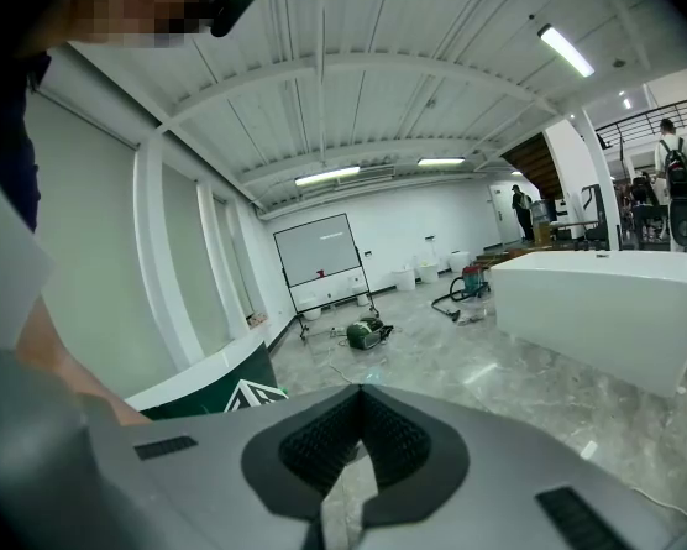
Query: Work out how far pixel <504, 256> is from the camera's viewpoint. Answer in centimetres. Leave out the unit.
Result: 382
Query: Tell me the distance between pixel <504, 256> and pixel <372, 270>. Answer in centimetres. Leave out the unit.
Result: 351
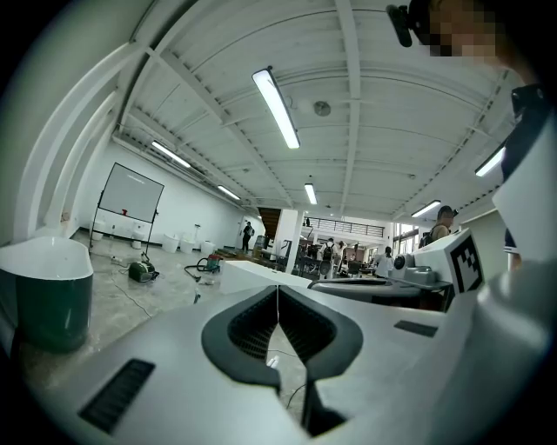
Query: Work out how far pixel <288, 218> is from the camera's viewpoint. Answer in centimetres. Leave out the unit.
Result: 625
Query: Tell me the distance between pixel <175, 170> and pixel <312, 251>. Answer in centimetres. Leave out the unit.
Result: 615
